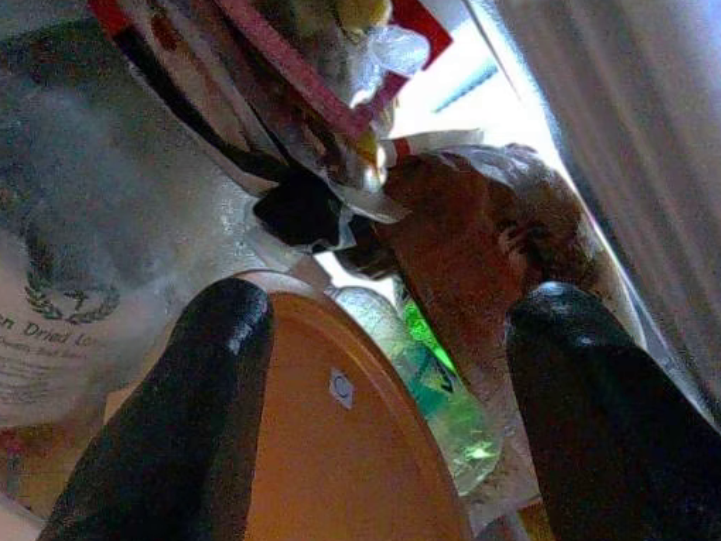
What's the as-the-crow-flies distance from pixel column 185, row 372 to pixel column 129, row 215 in centimetres? Answer: 17.3 cm
Say the depth of pixel column 676, row 415. Give it in centimetres. Answer: 6.5 cm
distance from camera to pixel column 430, row 527 in centimetres? Answer: 23.8 cm
Is it pixel column 108, row 199 or pixel column 192, row 245 that's farther from the camera? Answer: pixel column 192, row 245
